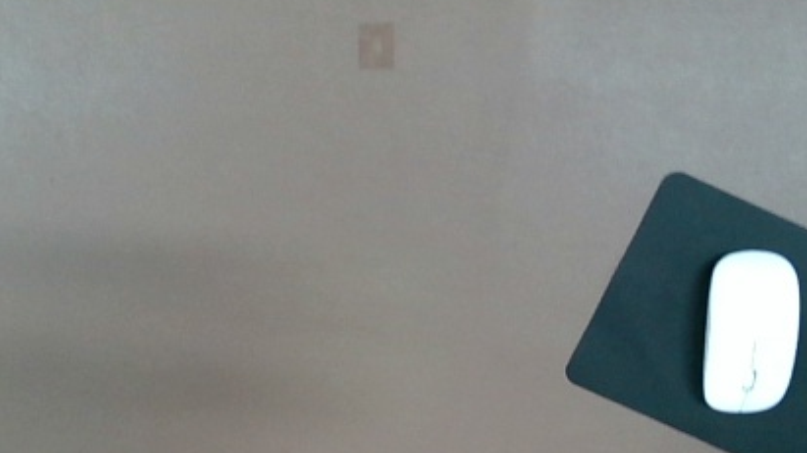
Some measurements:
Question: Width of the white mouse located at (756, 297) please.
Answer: 59 millimetres

